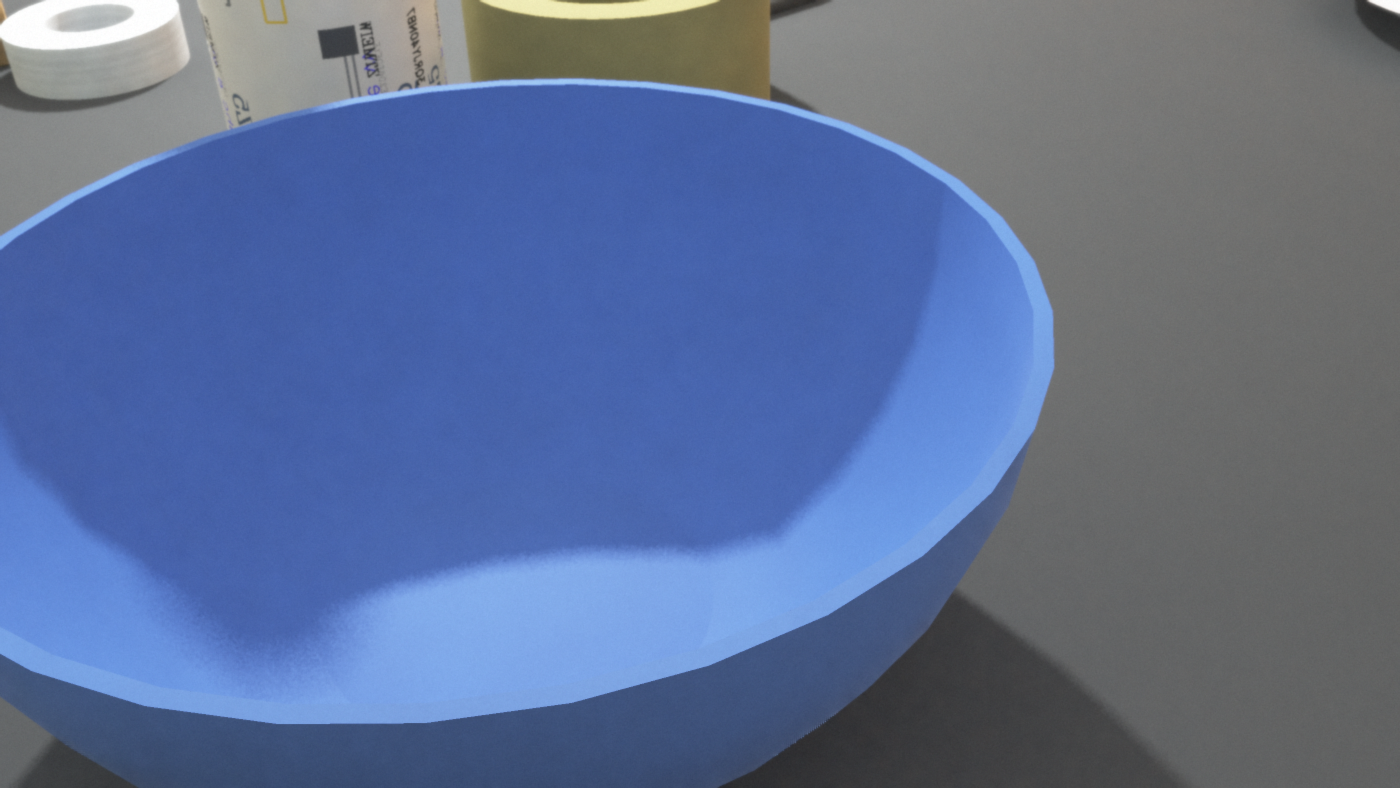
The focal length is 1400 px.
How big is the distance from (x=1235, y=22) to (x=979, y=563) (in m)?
0.336

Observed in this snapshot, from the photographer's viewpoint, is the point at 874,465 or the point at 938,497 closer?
the point at 938,497

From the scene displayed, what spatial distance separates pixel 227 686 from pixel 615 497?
0.289 ft

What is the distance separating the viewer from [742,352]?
0.306 m

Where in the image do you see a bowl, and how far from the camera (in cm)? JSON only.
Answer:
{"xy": [498, 438], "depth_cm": 31.2}

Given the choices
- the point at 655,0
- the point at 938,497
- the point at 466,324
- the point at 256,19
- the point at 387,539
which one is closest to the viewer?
the point at 938,497

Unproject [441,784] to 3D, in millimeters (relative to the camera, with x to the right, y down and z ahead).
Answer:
(-31, 46, 166)

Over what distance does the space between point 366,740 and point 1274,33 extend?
0.473m

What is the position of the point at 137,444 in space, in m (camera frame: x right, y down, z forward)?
(-0.110, 0.010, 0.274)

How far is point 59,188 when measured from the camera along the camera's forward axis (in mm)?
441

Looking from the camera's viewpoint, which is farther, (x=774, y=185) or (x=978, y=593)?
(x=774, y=185)

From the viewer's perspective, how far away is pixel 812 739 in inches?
9.74

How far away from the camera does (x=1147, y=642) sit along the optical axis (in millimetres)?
265

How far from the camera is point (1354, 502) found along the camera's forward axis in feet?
0.973

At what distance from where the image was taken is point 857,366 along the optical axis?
28.6 cm

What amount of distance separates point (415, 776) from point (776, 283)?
0.535 feet

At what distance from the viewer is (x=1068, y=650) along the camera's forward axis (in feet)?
0.864

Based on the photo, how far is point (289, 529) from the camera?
0.943ft
